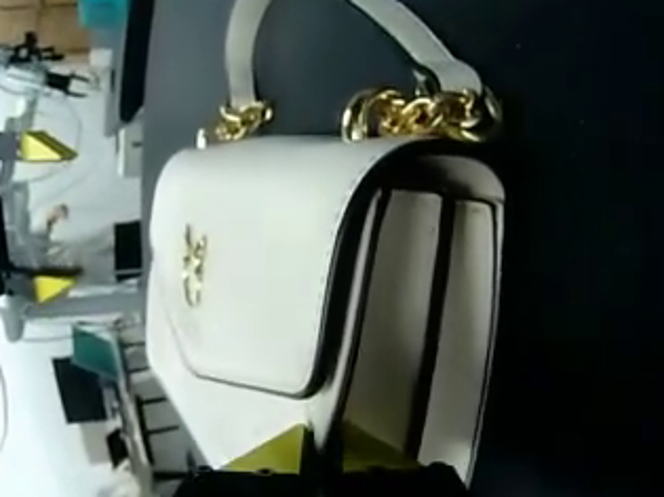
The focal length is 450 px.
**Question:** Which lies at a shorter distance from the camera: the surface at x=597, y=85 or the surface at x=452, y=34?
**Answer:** the surface at x=597, y=85

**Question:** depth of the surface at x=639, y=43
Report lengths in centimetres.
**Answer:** 7.1 cm

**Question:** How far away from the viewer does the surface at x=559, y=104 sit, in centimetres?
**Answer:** 9.1 cm

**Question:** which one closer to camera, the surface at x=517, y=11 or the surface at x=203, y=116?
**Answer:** the surface at x=517, y=11

